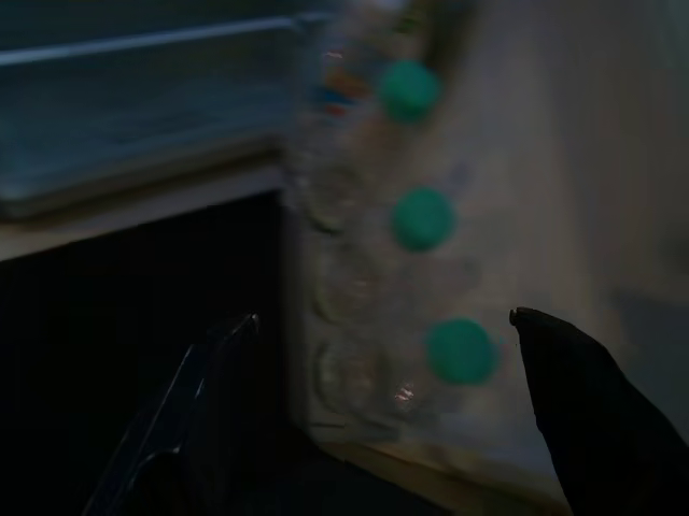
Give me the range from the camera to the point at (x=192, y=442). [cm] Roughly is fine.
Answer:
about 7 cm
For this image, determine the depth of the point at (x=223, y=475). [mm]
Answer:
about 77 mm
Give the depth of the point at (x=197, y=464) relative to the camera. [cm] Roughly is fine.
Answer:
about 7 cm
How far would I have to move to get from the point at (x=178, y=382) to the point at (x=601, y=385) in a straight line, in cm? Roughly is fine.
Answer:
about 7 cm
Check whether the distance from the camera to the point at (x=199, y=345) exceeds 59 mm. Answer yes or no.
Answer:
yes
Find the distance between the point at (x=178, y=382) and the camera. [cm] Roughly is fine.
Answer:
about 8 cm
